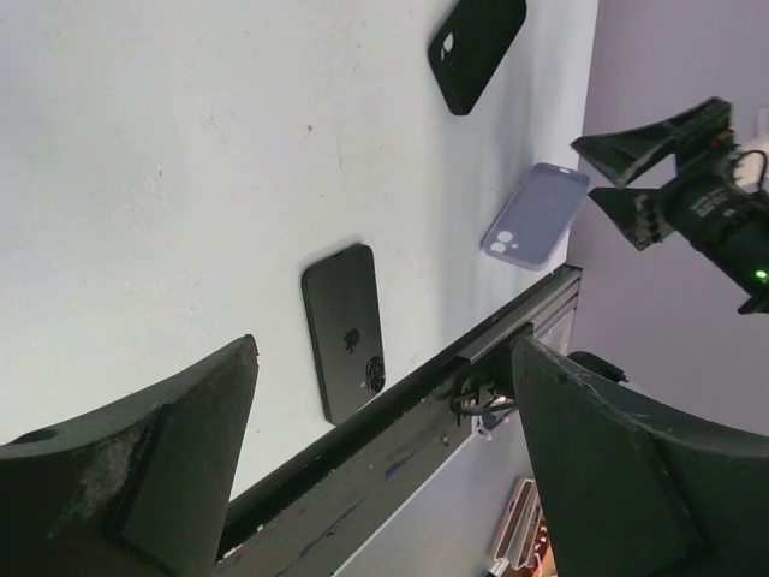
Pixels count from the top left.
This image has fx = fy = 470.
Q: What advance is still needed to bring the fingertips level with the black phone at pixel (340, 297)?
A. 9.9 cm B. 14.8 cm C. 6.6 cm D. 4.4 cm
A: B
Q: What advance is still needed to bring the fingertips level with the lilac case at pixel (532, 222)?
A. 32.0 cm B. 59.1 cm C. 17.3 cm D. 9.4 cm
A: A
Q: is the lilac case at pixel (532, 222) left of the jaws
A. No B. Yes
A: A
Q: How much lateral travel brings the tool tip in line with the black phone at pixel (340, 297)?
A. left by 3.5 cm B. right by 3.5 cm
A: A
